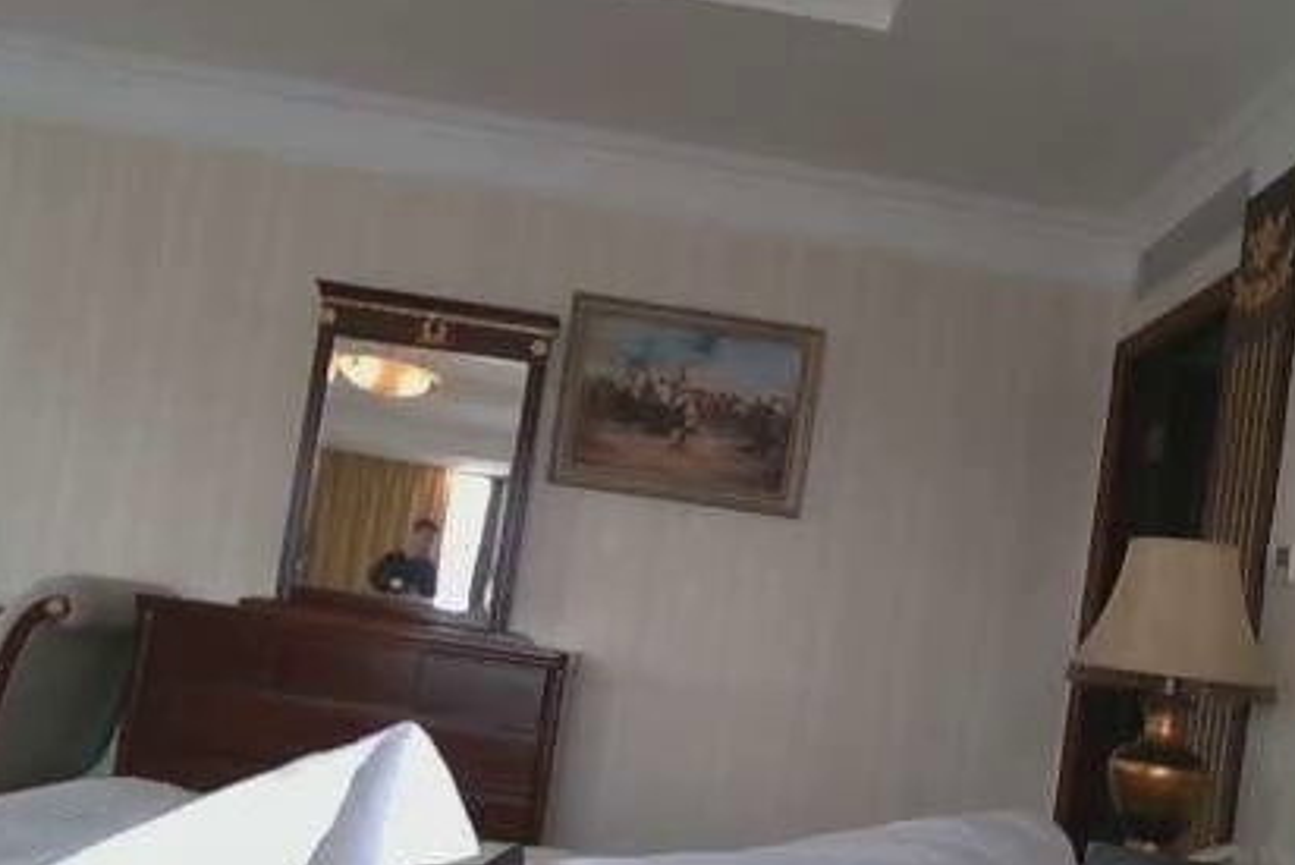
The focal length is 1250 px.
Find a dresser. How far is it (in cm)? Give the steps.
Pixel: (249, 687)
Edges: (136, 677), (555, 746)
Size in the image = sqrt((555 - 136)^2 + (746 - 677)^2) = 425 px
Actual size: about 114.4 cm
Distance from the camera = focal length * actual size / size in the image = 1250 * 114.4 / 425 = 336.5 cm
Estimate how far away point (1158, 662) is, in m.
2.566
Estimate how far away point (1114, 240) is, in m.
4.065
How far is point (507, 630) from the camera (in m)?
3.872
